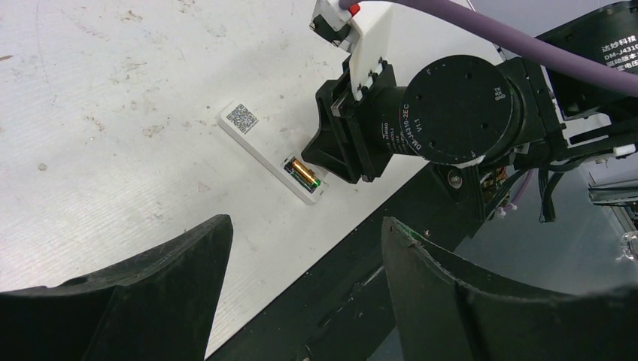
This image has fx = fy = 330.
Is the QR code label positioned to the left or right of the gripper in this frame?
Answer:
Left.
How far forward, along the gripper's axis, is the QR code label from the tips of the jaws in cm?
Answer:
Approximately 20.9 cm.
